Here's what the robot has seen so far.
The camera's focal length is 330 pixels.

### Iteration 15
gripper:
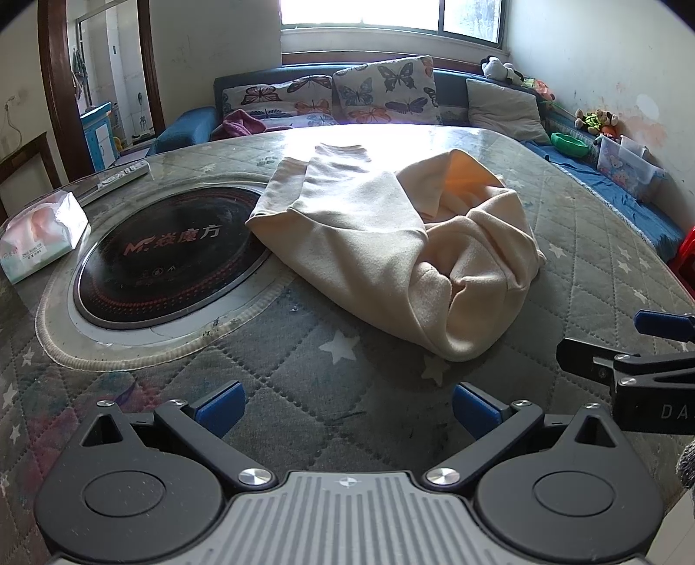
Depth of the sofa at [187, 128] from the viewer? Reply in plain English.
From the lens, the sofa at [187, 128] is about 107.7 cm away.
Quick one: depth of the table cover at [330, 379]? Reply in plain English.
The table cover at [330, 379] is at a depth of 18.3 cm.
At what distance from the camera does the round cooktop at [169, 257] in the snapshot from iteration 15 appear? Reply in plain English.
In camera coordinates, the round cooktop at [169, 257] in the snapshot from iteration 15 has a depth of 27.1 cm.

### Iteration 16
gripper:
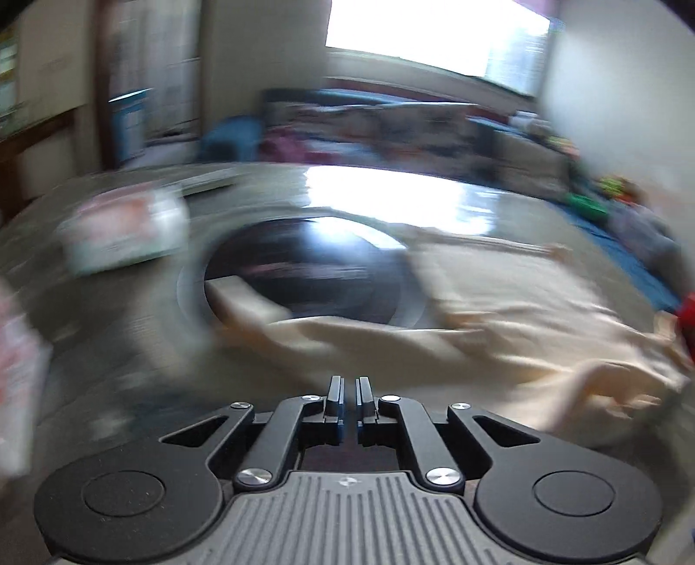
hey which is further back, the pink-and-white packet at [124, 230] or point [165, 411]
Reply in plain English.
Of the pink-and-white packet at [124, 230] and point [165, 411], the more remote from the camera is the pink-and-white packet at [124, 230].
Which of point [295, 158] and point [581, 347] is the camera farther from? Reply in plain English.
Out of point [295, 158] and point [581, 347], the one further from the camera is point [295, 158].
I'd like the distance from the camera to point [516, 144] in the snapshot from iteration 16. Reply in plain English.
From the lens, point [516, 144] in the snapshot from iteration 16 is about 177.9 cm away.

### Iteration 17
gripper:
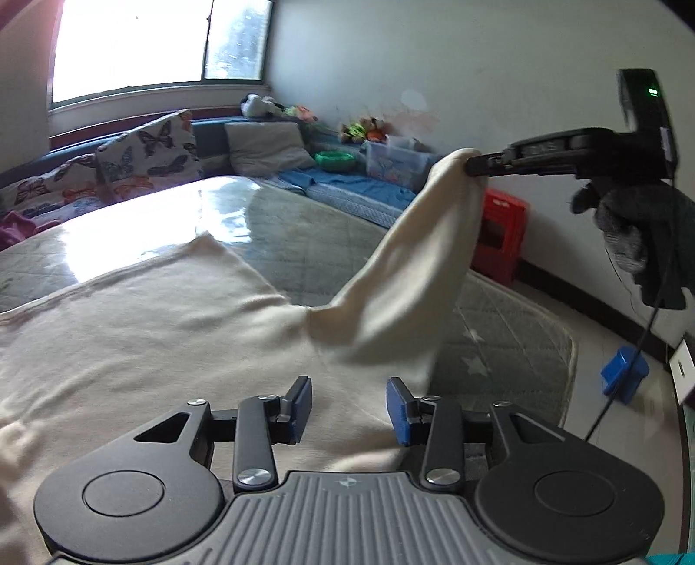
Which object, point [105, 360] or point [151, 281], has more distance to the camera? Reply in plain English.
As for point [105, 360] and point [151, 281], the farther away is point [151, 281].
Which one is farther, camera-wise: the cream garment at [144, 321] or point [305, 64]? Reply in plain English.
Between the cream garment at [144, 321] and point [305, 64], the object deeper in the scene is point [305, 64].
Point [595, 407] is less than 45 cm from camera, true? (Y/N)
N

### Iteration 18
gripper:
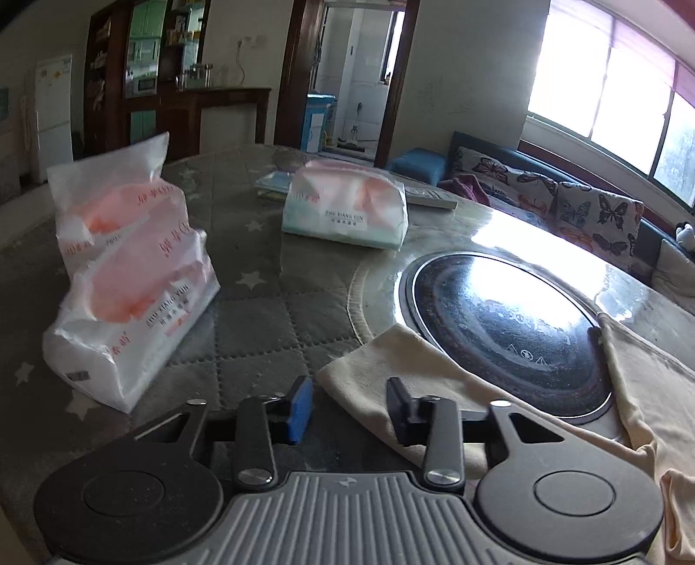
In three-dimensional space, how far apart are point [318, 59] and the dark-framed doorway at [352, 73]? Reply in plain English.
Taking depth into account, point [318, 59] and the dark-framed doorway at [352, 73] are 59.7 cm apart.
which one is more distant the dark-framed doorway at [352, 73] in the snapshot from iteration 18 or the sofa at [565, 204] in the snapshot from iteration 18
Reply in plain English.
When the dark-framed doorway at [352, 73] in the snapshot from iteration 18 and the sofa at [565, 204] in the snapshot from iteration 18 are compared by camera distance, the farther is the dark-framed doorway.
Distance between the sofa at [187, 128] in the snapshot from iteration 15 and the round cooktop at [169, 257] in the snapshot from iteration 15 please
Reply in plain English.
The distance of the sofa at [187, 128] in the snapshot from iteration 15 from the round cooktop at [169, 257] in the snapshot from iteration 15 is about 118.2 cm.
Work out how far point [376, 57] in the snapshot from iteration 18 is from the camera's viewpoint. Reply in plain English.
Point [376, 57] in the snapshot from iteration 18 lies at roughly 316.6 cm from the camera.
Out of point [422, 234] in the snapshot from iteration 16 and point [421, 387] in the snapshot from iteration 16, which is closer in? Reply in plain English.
Of point [422, 234] in the snapshot from iteration 16 and point [421, 387] in the snapshot from iteration 16, the camera is closer to point [421, 387] in the snapshot from iteration 16.
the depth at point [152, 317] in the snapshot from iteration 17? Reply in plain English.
Relative to the camera, point [152, 317] in the snapshot from iteration 17 sits at a depth of 22.9 cm.
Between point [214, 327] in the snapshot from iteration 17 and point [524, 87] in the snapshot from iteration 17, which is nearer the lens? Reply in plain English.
Of point [214, 327] in the snapshot from iteration 17 and point [524, 87] in the snapshot from iteration 17, the one nearer the lens is point [214, 327] in the snapshot from iteration 17.
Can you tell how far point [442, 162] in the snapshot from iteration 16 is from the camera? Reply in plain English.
Point [442, 162] in the snapshot from iteration 16 lies at roughly 173.9 cm from the camera.
